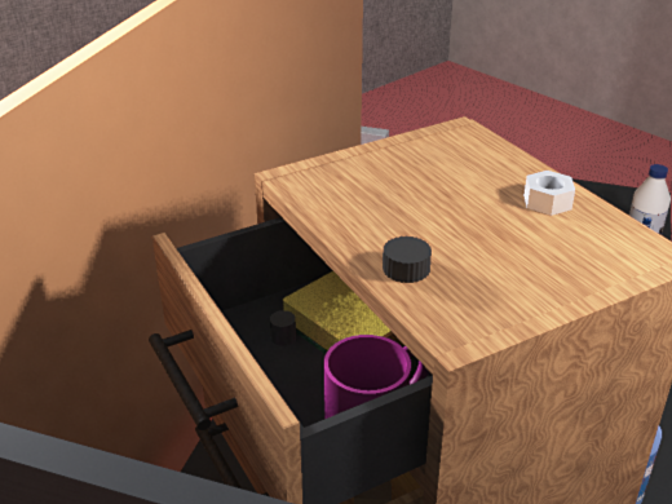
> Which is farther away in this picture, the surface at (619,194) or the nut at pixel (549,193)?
The surface at (619,194)
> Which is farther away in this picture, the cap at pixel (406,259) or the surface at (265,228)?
The surface at (265,228)
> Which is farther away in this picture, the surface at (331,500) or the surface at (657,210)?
The surface at (657,210)
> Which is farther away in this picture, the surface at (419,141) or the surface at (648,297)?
The surface at (419,141)
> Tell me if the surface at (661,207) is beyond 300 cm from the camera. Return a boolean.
False
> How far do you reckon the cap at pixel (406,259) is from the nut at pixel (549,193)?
16.1 cm
